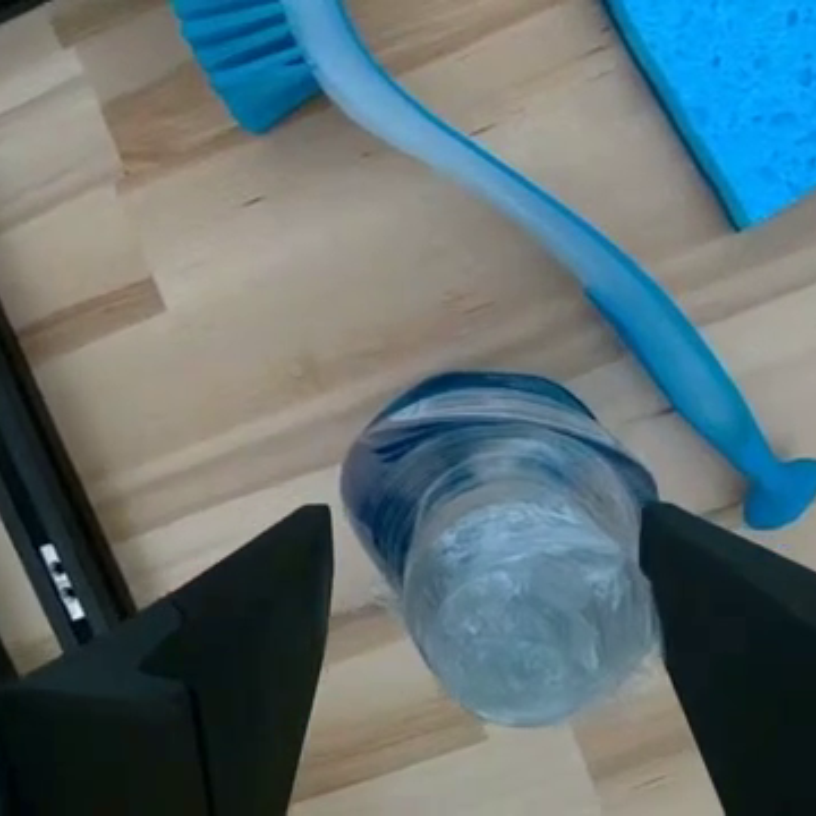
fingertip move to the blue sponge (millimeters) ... 97 right; 76 up; 143 forward
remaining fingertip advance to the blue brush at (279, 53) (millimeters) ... 142
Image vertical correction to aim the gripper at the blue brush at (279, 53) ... up
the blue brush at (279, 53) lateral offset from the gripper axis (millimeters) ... 54 left
